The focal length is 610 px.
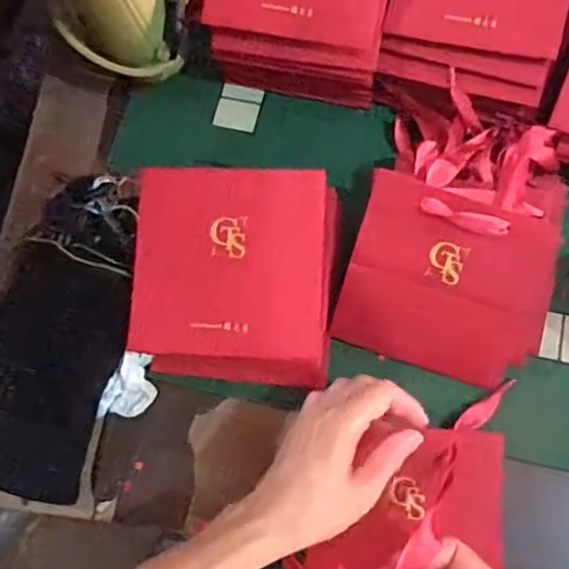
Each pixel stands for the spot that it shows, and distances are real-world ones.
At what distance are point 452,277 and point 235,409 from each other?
0.656 ft

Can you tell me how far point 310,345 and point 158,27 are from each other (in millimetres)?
294

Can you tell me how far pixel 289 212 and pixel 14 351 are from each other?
240 millimetres

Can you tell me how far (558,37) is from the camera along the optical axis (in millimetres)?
461

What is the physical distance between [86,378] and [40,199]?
171 mm

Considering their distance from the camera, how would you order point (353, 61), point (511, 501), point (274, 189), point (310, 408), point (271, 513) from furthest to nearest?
1. point (511, 501)
2. point (353, 61)
3. point (274, 189)
4. point (310, 408)
5. point (271, 513)

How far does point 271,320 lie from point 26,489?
0.741 ft

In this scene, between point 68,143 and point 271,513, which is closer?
point 271,513

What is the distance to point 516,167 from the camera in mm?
444

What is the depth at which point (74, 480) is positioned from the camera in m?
0.48

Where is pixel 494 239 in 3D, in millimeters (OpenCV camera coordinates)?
(154, -33, 431)

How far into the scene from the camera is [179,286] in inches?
17.96

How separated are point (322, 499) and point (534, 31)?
388mm

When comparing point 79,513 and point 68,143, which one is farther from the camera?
point 68,143

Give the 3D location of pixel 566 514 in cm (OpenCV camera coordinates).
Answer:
(25.6, 20.9, 52.6)

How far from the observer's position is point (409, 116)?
52.7 cm

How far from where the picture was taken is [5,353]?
49.4cm

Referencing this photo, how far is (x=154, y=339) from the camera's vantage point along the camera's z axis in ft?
1.50

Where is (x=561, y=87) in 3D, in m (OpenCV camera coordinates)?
(0.219, -0.156, 0.462)

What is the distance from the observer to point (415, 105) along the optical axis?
0.53 metres

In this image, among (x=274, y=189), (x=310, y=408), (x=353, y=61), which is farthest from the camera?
(x=353, y=61)

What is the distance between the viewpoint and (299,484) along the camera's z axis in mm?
365

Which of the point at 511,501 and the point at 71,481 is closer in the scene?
the point at 71,481
